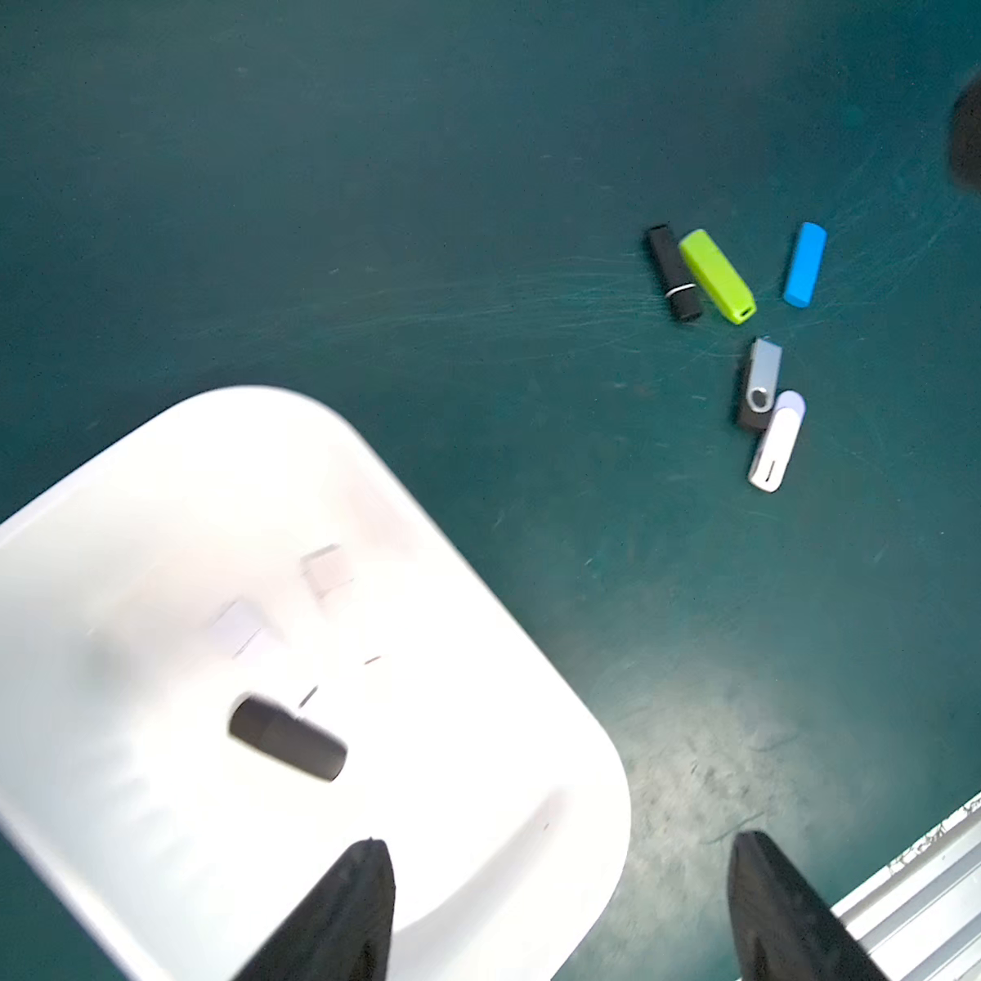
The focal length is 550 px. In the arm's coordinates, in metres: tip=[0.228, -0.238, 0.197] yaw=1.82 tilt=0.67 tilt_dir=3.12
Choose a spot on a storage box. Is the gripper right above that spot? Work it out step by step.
Storage box: at (86, 594)
Going straight down, the gripper lands at: (491, 690)
Offset right in the picture ≈ -0.170 m
Offset up in the picture ≈ 0.043 m
Picture right, in the arm's axes = (cos(yaw), sin(yaw)) = (cos(1.82), sin(1.82)) = (-0.247, 0.969)
Picture up, in the arm's axes = (-sin(yaw), cos(yaw)) = (-0.969, -0.247)
Move = offset right × picture right + offset up × picture up = -0.170 × (-0.247, 0.969) + 0.043 × (-0.969, -0.247) = (0.000, -0.175) m
Target = tip + move = (0.228, -0.238) + (0.000, -0.175) = (0.228, -0.413) m
Length of the move = √(0.000² + (-0.175)²) = 0.175 m
Lined up (within 0.02 m)? 0.175 ≥ 0.02, so no
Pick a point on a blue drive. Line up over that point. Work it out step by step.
Blue drive: at (804, 263)
Going straight down, the gripper lands at: (491, 690)
Offset right in the picture ≈ 0.190 m
Offset up in the picture ≈ 0.236 m
Picture right, in the arm's axes = (cos(yaw), sin(yaw)) = (cos(1.82), sin(1.82)) = (-0.247, 0.969)
Picture up, in the arm's axes = (-sin(yaw), cos(yaw)) = (-0.969, -0.247)
Move = offset right × picture right + offset up × picture up = 0.190 × (-0.247, 0.969) + 0.236 × (-0.969, -0.247) = (-0.276, 0.126) m
Target = tip + move = (0.228, -0.238) + (-0.276, 0.126) = (-0.048, -0.112) m
Length of the move = √((-0.276)² + 0.126²) = 0.303 m
Lined up before moving (within 0.02 m)? 0.303 ≥ 0.02, so no
